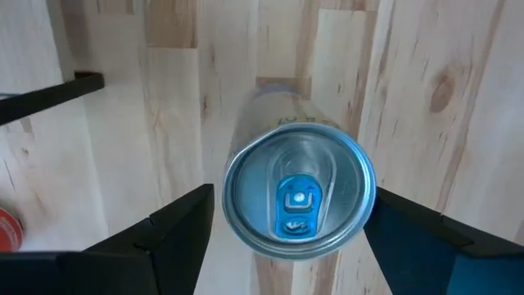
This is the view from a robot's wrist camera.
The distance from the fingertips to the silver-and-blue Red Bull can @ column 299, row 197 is 2 cm.
